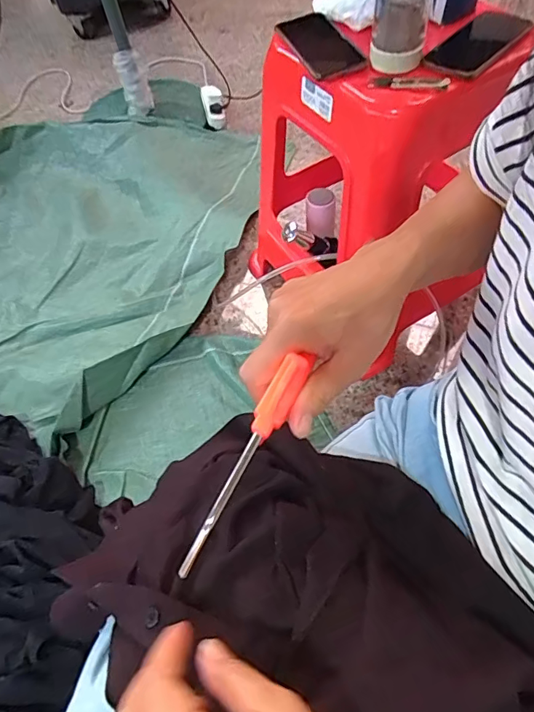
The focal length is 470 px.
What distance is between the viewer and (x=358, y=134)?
0.623m

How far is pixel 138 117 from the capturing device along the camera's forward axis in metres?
1.335

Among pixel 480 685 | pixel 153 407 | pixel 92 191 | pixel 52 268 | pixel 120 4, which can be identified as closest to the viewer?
pixel 480 685

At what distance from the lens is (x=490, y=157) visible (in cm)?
31.1

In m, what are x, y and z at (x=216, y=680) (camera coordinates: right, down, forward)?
(-0.027, 0.173, 0.250)

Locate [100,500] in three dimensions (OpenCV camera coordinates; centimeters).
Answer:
(-29.7, 25.7, 84.2)

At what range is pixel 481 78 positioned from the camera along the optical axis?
58.6 cm

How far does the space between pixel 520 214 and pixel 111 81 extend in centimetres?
173.4

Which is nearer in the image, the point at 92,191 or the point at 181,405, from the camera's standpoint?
the point at 181,405

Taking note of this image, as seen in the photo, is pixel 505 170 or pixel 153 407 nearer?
pixel 505 170

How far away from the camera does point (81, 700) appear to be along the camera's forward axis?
1.140 ft

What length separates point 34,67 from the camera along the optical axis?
5.435ft

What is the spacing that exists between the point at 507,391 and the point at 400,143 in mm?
424

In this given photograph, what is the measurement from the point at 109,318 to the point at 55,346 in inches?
4.99

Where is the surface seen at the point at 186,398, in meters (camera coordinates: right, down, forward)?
(-0.160, 0.085, 0.943)

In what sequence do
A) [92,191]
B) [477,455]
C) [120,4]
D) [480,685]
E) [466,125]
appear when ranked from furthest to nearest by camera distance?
[120,4] > [92,191] > [466,125] > [477,455] > [480,685]

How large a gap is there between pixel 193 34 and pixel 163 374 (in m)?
1.395

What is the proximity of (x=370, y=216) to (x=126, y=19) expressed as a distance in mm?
1712

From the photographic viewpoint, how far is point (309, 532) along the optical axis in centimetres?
32.9

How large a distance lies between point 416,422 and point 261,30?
1.769 meters

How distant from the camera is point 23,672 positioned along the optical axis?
62.5cm

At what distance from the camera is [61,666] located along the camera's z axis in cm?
64.9

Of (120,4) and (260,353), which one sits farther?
(120,4)
